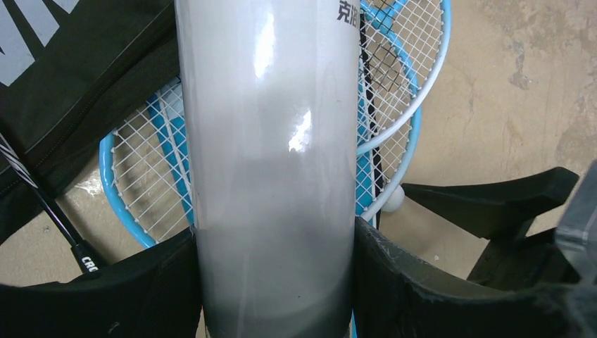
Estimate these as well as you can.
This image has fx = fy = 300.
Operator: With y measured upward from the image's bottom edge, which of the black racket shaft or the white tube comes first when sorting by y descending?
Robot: the white tube
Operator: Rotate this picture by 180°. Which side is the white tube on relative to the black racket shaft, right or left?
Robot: left
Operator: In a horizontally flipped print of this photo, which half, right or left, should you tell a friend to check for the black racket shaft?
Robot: right
